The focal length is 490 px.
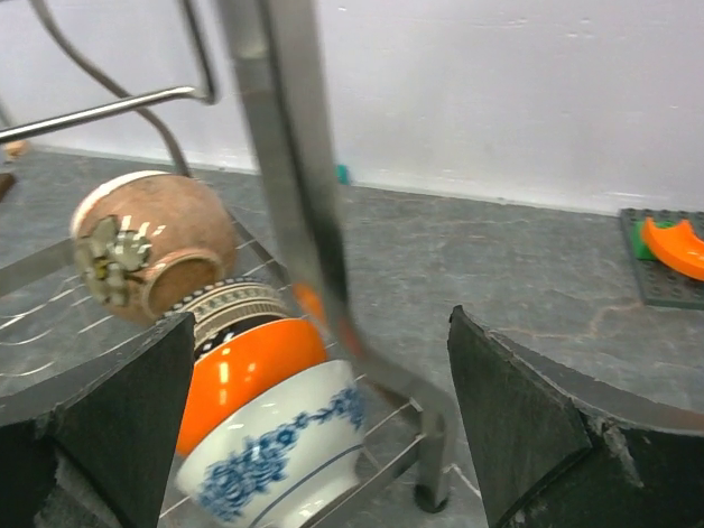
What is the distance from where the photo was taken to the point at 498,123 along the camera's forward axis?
0.533m

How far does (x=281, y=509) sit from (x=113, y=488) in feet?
0.543

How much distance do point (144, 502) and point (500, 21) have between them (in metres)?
0.494

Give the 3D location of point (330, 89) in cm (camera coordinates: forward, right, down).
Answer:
(56.7, -2.6, -20.4)

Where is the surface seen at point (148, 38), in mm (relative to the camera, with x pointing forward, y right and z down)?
(582, -251, -277)

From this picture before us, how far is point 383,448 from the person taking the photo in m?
0.361

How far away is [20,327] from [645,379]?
580mm

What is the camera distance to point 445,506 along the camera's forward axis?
0.325m

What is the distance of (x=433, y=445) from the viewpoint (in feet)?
0.972

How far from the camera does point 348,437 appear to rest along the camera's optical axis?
0.254m

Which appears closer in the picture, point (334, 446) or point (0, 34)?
point (334, 446)

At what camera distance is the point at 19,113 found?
0.747 metres

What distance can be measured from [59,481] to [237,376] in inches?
7.34

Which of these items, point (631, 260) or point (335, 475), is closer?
point (335, 475)

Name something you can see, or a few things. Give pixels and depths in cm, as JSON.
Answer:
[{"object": "mottled brown-pink bowl", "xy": [151, 238], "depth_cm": 33.7}]

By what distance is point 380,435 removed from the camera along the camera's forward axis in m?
0.369

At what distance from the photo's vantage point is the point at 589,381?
93mm

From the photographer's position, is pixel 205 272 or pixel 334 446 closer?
pixel 334 446
